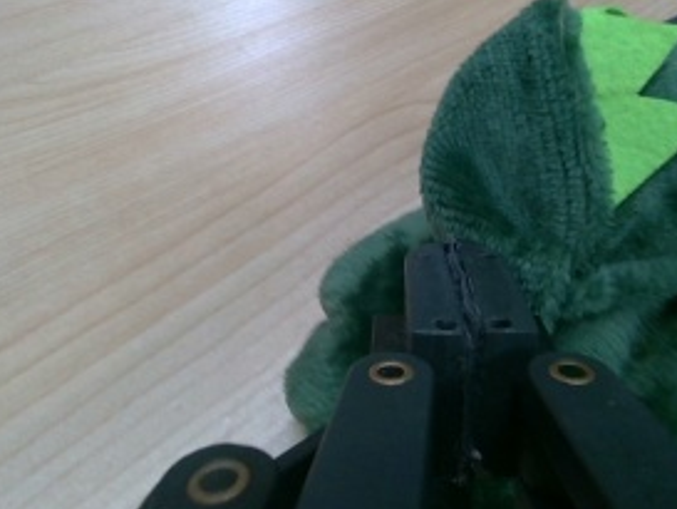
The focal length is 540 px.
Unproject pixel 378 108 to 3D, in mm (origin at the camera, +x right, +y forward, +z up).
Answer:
(18, 237, 65)

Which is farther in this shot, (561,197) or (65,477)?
(65,477)

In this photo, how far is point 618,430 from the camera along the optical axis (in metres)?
0.06

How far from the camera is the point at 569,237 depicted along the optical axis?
0.10 m

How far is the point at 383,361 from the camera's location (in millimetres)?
76

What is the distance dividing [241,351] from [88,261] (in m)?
0.06

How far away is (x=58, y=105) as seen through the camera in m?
0.23

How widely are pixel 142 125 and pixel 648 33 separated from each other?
0.605ft

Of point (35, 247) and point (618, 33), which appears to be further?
point (35, 247)

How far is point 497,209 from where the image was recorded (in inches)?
4.30

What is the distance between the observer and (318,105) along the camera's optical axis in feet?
0.77

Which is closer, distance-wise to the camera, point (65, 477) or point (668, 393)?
point (668, 393)

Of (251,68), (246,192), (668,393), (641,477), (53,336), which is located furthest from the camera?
(251,68)

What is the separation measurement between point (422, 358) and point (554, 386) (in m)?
0.02

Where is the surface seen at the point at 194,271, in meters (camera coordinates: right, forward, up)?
(-0.049, 0.191, -0.006)

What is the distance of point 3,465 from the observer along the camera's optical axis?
158mm

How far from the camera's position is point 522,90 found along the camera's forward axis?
10.2 cm

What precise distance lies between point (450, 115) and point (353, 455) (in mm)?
78

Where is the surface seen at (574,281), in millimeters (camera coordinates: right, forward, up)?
(46, 101, -5)

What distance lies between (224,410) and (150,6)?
7.73 inches

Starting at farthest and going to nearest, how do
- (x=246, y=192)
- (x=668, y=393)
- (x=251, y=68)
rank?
(x=251, y=68)
(x=246, y=192)
(x=668, y=393)

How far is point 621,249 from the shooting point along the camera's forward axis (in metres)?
0.10

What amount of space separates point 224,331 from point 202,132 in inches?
3.44
